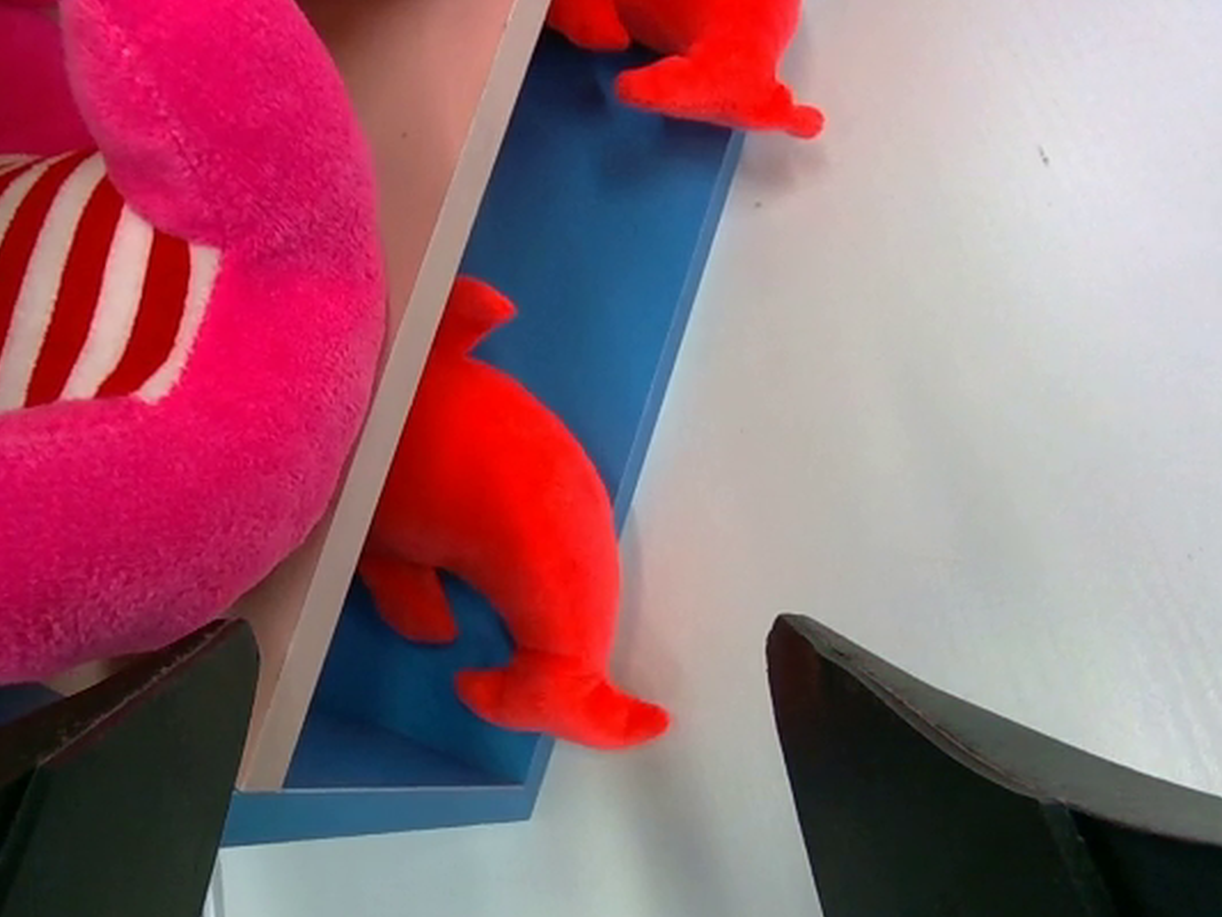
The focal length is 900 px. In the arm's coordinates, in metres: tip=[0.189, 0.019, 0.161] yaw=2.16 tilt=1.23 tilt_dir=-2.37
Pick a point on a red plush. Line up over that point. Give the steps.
Red plush: at (491, 514)
Spot straight below the gripper: (735, 723)
Offset right in the image ≈ -0.048 m
Offset up in the image ≈ 0.054 m
Image right, in the arm's axes = (cos(yaw), sin(yaw)) = (cos(2.16), sin(2.16)) = (-0.556, 0.831)
Image up, in the arm's axes = (-sin(yaw), cos(yaw)) = (-0.831, -0.556)
Move = offset right · image right + offset up · image up = -0.048 · (-0.556, 0.831) + 0.054 · (-0.831, -0.556) = (-0.018, -0.070) m
New position = tip + move = (0.189, 0.019) + (-0.018, -0.070) = (0.171, -0.051) m
Distance to move = √((-0.018)² + (-0.070)²) = 0.072 m
Lined up already (within 0.02 m)? 0.072 ≥ 0.02, so no
